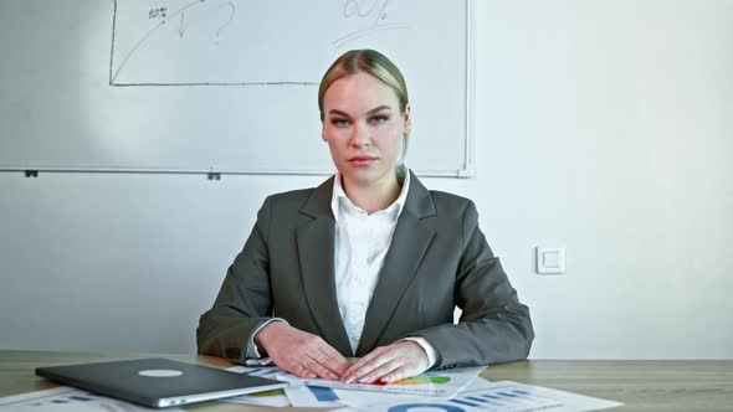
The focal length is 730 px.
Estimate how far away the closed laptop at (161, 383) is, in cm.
101.1
